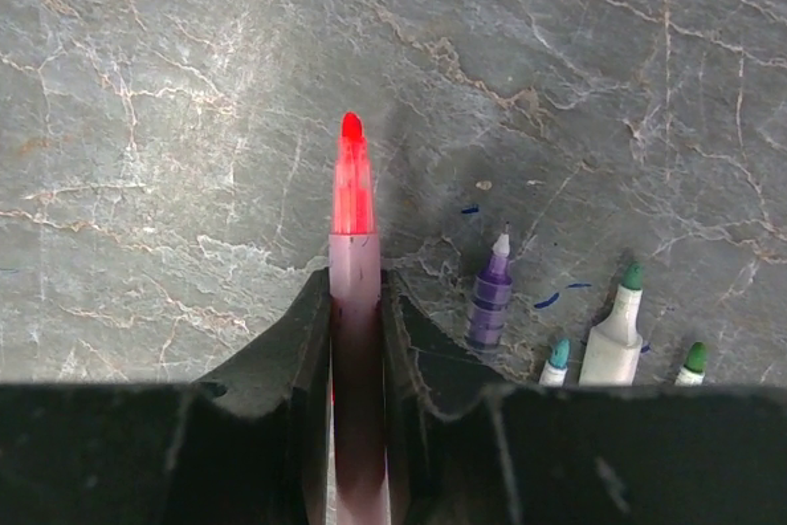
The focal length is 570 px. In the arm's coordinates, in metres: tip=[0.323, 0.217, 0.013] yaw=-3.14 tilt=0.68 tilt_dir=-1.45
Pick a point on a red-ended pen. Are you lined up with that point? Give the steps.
Red-ended pen: at (353, 240)
Spot straight below the gripper: (358, 281)
Gap right in the picture ≈ 0.001 m
Gap up in the picture ≈ 0.018 m
Picture right, in the arm's axes = (cos(yaw), sin(yaw)) = (cos(-3.14), sin(-3.14)) = (-1.000, -0.002)
Picture up, in the arm's axes = (-sin(yaw), cos(yaw)) = (0.002, -1.000)
Move = gap right × picture right + gap up × picture up = 0.001 × (-1.000, -0.002) + 0.018 × (0.002, -1.000) = (-0.001, -0.018) m
Goal = tip + move = (0.323, 0.217) + (-0.001, -0.018) = (0.322, 0.199) m
Length of the move = √((-0.001)² + (-0.018)²) = 0.018 m
Lined up (within 0.02 m)? 0.018 < 0.02, so yes
